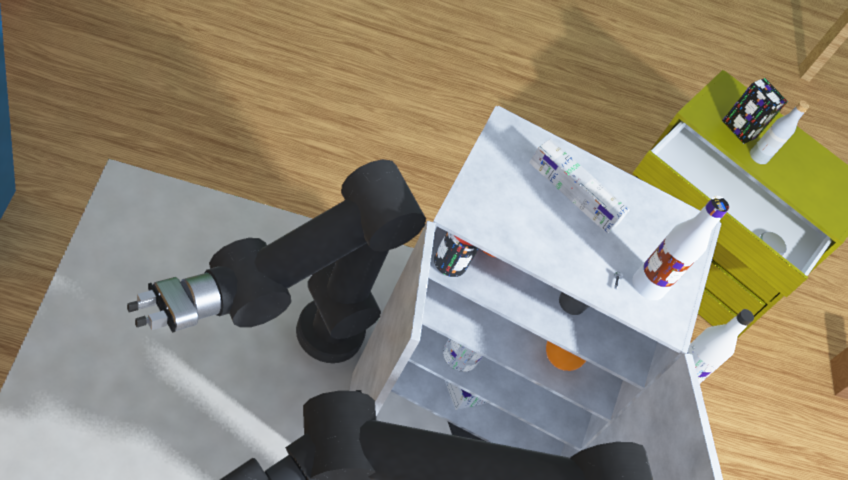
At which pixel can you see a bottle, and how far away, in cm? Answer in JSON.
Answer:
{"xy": [678, 251], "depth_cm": 150.1}

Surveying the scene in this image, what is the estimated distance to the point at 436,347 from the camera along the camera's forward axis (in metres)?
1.914

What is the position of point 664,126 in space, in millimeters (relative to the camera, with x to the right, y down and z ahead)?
(940, -444, 3772)

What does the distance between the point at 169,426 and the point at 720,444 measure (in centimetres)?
184.5

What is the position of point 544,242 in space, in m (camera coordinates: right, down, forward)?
(0.201, 0.004, 1.608)

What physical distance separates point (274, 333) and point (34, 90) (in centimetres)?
151.7

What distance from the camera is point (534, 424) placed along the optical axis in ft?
6.160

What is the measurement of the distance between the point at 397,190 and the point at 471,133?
1855 millimetres

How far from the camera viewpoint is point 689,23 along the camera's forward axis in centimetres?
421.1

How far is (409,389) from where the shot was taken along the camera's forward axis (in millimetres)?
1998

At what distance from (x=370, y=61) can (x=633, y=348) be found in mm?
2071

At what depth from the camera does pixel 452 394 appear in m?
2.006

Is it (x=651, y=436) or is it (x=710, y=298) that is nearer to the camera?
(x=651, y=436)

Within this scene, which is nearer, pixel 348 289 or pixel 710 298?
pixel 348 289

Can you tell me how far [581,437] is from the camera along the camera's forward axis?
1891 mm

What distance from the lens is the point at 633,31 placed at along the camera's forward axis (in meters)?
4.063

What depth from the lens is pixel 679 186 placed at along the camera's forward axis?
2.775 meters

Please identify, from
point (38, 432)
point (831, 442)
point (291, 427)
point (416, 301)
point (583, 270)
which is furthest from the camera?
point (831, 442)
